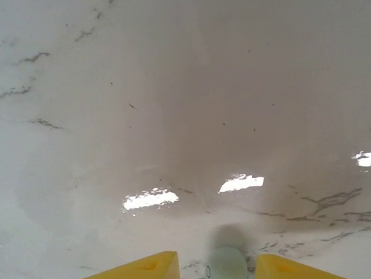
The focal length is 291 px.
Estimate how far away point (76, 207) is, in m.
0.111
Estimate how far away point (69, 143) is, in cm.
9.8
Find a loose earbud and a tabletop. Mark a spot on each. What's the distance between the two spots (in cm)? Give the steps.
Loose earbud: pixel (226, 272), depth: about 10.1 cm
Tabletop: pixel (216, 86), depth: about 8.2 cm
Offset across the image: about 6.1 cm
Depth offset = 10.1 - 8.2 = 1.9 cm
Distance = sqrt(offset across the image^2 + depth offset^2) = sqrt(6.1^2 + 1.9^2) = 6.4 cm
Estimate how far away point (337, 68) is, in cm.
7.5
